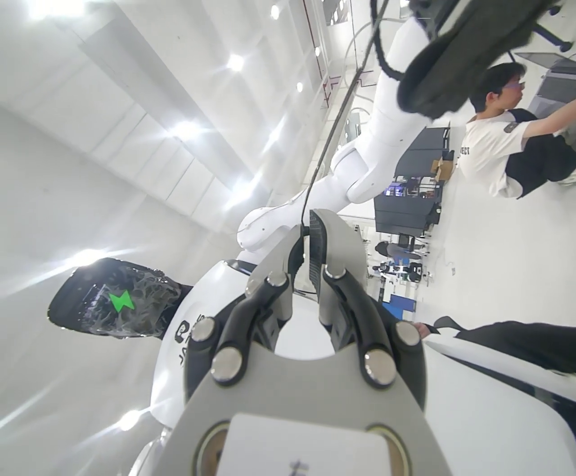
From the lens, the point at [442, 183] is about 13 feet away.
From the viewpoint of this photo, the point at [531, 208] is 5 feet away.
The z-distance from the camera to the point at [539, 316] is 4 feet.
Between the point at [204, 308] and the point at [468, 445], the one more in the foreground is the point at [468, 445].
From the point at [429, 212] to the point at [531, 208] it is 10 feet.
